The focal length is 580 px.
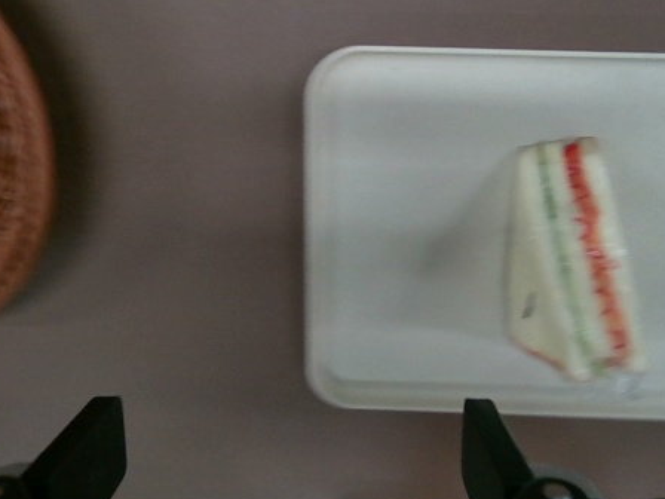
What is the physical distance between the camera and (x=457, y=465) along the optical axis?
1.554 ft

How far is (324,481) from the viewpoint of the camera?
1.603 ft

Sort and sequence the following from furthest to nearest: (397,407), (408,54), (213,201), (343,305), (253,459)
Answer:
1. (253,459)
2. (397,407)
3. (343,305)
4. (213,201)
5. (408,54)

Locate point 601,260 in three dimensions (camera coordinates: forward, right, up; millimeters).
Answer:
(323, 152, -6)

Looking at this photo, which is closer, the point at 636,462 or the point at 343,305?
the point at 343,305

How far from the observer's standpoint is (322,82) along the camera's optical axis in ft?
1.160

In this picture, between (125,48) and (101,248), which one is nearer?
(125,48)

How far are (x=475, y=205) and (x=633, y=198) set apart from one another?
0.103 m

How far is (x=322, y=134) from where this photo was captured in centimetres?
36.8

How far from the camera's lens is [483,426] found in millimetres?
129

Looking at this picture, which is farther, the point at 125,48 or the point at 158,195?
the point at 158,195

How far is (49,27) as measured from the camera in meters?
0.353

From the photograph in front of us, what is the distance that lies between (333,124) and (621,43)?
0.181 metres

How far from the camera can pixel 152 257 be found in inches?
16.29

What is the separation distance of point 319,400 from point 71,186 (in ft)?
0.791

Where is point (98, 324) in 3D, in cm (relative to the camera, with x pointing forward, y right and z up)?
(44.0, -17.6, -5.6)

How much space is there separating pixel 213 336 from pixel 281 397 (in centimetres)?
7.3

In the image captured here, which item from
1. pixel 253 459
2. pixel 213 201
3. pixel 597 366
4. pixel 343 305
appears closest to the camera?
pixel 597 366

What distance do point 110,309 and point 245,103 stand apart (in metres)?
0.190

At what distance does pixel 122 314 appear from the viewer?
1.426 ft

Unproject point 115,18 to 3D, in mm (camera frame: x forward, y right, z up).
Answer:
(349, -134, 142)

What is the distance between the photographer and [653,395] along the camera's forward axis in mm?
436
